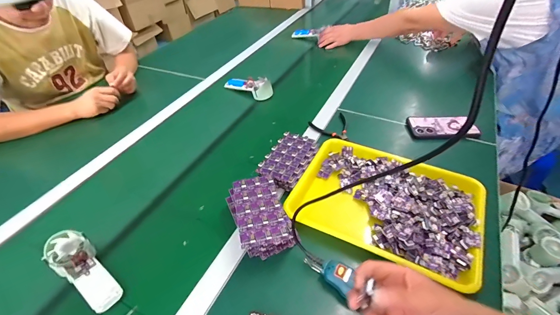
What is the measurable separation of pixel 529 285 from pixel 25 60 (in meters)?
1.50

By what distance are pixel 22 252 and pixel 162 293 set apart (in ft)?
0.88

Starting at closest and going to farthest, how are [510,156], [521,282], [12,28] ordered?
[521,282], [12,28], [510,156]

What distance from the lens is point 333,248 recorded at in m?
0.49

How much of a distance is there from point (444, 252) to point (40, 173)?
1096mm

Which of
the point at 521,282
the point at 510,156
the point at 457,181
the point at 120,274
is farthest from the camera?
the point at 510,156

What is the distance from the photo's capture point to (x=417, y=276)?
0.33 metres

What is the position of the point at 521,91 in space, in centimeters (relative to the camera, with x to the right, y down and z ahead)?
(75.7, -20.6, 88.2)

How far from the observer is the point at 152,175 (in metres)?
0.97

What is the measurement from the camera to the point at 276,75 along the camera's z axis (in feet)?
4.26

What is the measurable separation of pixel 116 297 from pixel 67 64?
33.43 inches

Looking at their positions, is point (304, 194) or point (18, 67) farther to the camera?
point (18, 67)

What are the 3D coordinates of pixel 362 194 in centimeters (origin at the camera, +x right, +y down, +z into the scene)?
(16.6, 7.5, 56.3)

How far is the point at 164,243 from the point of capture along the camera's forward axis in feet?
1.72

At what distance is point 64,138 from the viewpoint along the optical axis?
0.88 m

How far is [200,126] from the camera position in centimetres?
98.9

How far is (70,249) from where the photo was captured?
0.48m

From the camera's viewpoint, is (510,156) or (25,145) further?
(510,156)

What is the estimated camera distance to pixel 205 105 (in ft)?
3.16

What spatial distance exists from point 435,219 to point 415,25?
847 mm

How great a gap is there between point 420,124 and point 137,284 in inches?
28.11

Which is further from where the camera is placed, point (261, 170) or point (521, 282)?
point (521, 282)

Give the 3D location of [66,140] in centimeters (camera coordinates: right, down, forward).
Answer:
(-67.1, -5.3, 88.5)
